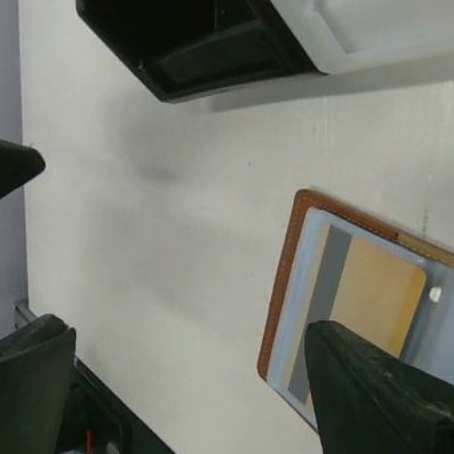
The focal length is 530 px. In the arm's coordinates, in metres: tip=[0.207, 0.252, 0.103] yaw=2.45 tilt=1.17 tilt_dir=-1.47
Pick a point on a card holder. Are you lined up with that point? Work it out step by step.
Card holder: pixel (430, 307)
Going straight down, the gripper lands at: (398, 294)
Offset right in the image ≈ 0.013 m
Offset up in the image ≈ -0.002 m
Image right, in the arm's axes = (cos(yaw), sin(yaw)) = (cos(2.45), sin(2.45)) = (-0.770, 0.638)
Image up, in the arm's axes = (-sin(yaw), cos(yaw)) = (-0.638, -0.770)
Move = offset right * image right + offset up * image up = 0.013 * (-0.770, 0.638) + (-0.002) * (-0.638, -0.770) = (-0.009, 0.010) m
New position = tip + move = (0.207, 0.252) + (-0.009, 0.010) = (0.198, 0.262) m
Distance to move = sqrt((-0.009)^2 + 0.010^2) = 0.013 m
Lined up (within 0.02 m)? 0.013 < 0.02, so yes
